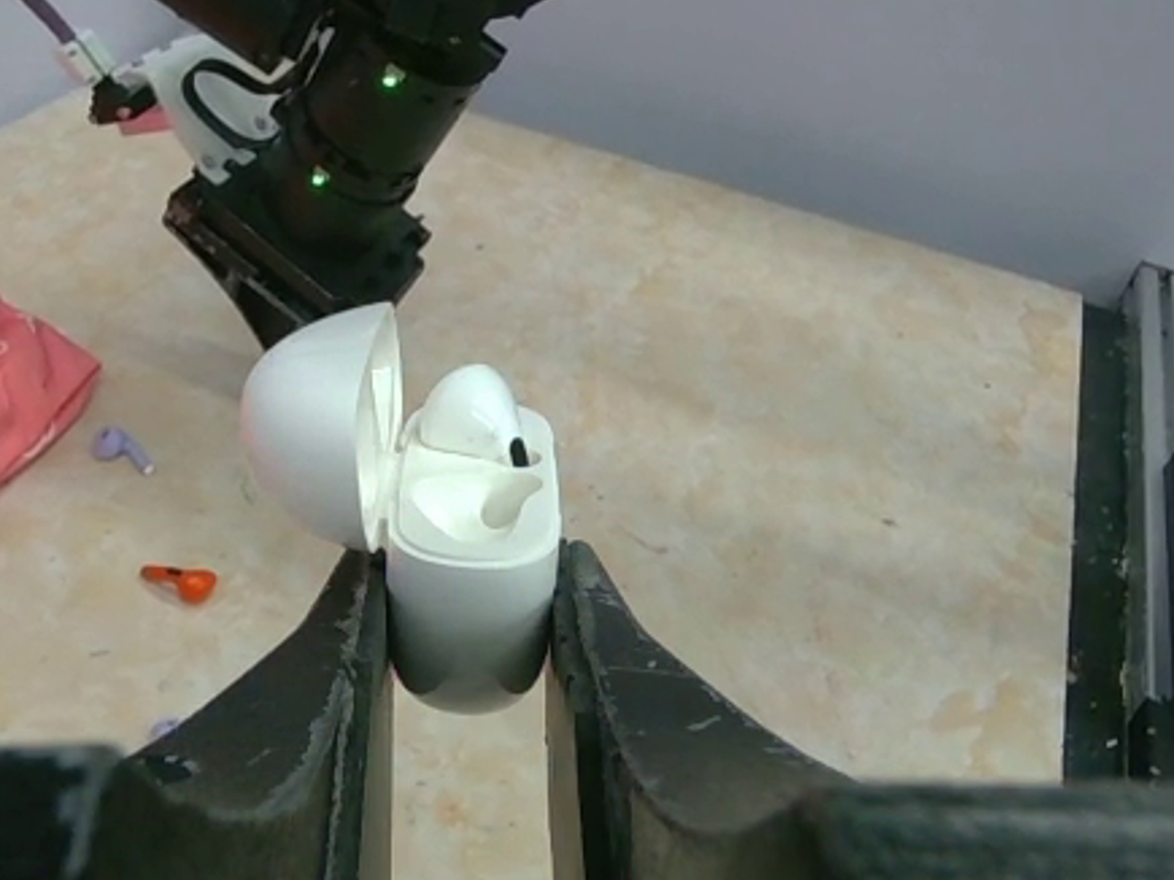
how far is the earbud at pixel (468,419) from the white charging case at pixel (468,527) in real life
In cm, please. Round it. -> 2 cm
